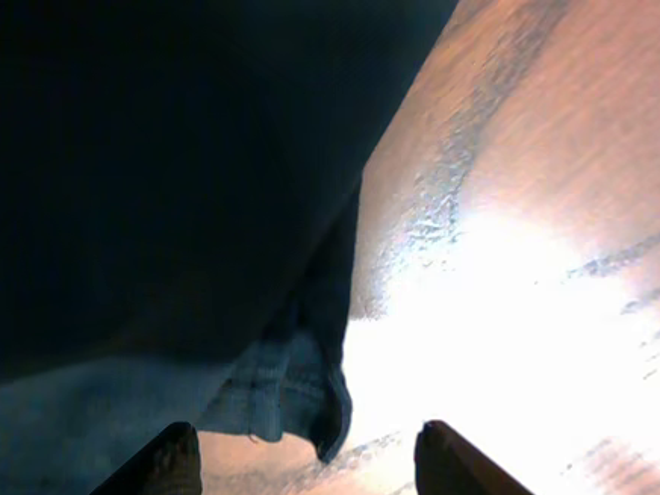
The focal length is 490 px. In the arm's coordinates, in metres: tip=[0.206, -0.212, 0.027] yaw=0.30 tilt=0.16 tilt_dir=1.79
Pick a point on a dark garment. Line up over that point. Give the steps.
Dark garment: at (94, 158)
Spot straight below the gripper: (303, 363)
Offset right in the picture ≈ -0.048 m
Offset up in the picture ≈ 0.051 m
Picture right, in the arm's axes = (cos(yaw), sin(yaw)) = (cos(0.30), sin(0.30)) = (0.955, 0.296)
Picture up, in the arm's axes = (-sin(yaw), cos(yaw)) = (-0.296, 0.955)
Move = offset right * picture right + offset up * picture up = -0.048 * (0.955, 0.296) + 0.051 * (-0.296, 0.955) = (-0.061, 0.034) m
Target = tip + move = (0.206, -0.212) + (-0.061, 0.034) = (0.145, -0.178) m
Length of the move = sqrt((-0.061)^2 + 0.034^2) = 0.070 m
Lined up before the move (within 0.02 m)? 0.070 >= 0.02, so no
